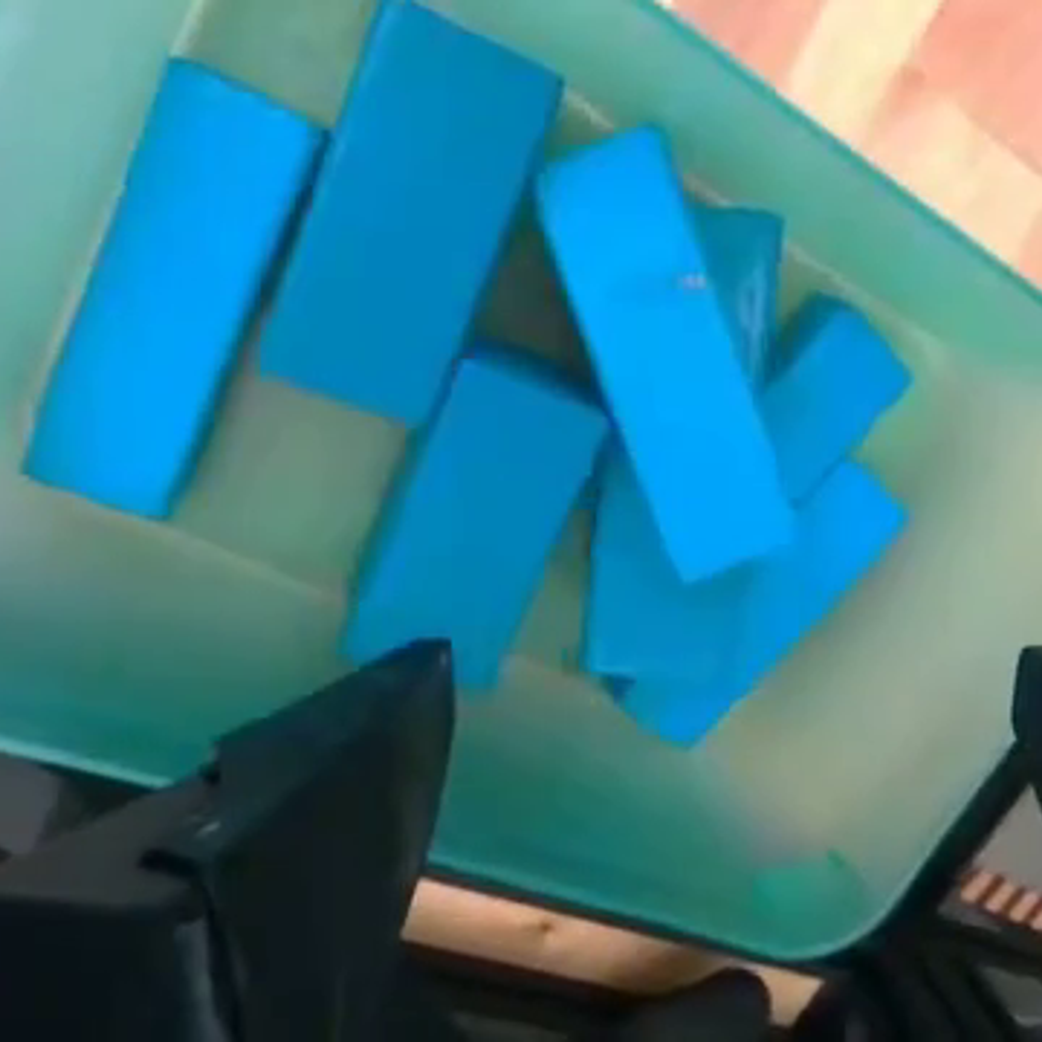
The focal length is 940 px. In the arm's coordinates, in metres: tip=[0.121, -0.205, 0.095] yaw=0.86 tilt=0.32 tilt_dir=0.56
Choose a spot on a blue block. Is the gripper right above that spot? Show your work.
Blue block: at (221, 160)
Where the gripper would land: (584, 478)
Error right in the image ≈ -0.053 m
Error up in the image ≈ 0.054 m
Image right, in the arm's axes = (cos(yaw), sin(yaw)) = (cos(0.86), sin(0.86)) = (0.652, 0.758)
Image up, in the arm's axes = (-sin(yaw), cos(yaw)) = (-0.758, 0.652)
Move = error right · image right + error up · image up = -0.053 · (0.652, 0.758) + 0.054 · (-0.758, 0.652) = (-0.075, -0.005) m
Target = tip + move = (0.121, -0.205) + (-0.075, -0.005) = (0.046, -0.210) m
Distance to move = √((-0.075)² + (-0.005)²) = 0.075 m
Lined up (within 0.02 m)? 0.075 ≥ 0.02, so no
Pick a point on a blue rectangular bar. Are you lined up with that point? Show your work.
Blue rectangular bar: at (852, 519)
Where the gripper would land: (584, 478)
Error right in the image ≈ 0.060 m
Error up in the image ≈ -0.021 m
Image right, in the arm's axes = (cos(yaw), sin(yaw)) = (cos(0.86), sin(0.86)) = (0.652, 0.758)
Image up, in the arm's axes = (-sin(yaw), cos(yaw)) = (-0.758, 0.652)
Move = error right · image right + error up · image up = 0.060 · (0.652, 0.758) + (-0.021) · (-0.758, 0.652) = (0.055, 0.032) m
Target = tip + move = (0.121, -0.205) + (0.055, 0.032) = (0.176, -0.173) m
Distance to move = √(0.055² + 0.032²) = 0.064 m
Lined up (within 0.02 m)? 0.064 ≥ 0.02, so no
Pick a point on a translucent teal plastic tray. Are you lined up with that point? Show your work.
Translucent teal plastic tray: at (62, 632)
Where the gripper would land: (584, 478)
Error right in the image ≈ -0.089 m
Error up in the image ≈ -0.015 m
Image right, in the arm's axes = (cos(yaw), sin(yaw)) = (cos(0.86), sin(0.86)) = (0.652, 0.758)
Image up, in the arm's axes = (-sin(yaw), cos(yaw)) = (-0.758, 0.652)
Move = error right · image right + error up · image up = -0.089 · (0.652, 0.758) + (-0.015) · (-0.758, 0.652) = (-0.047, -0.077) m
Target = tip + move = (0.121, -0.205) + (-0.047, -0.077) = (0.074, -0.282) m
Distance to move = √((-0.047)² + (-0.077)²) = 0.090 m
Lined up (within 0.02 m)? 0.090 ≥ 0.02, so no
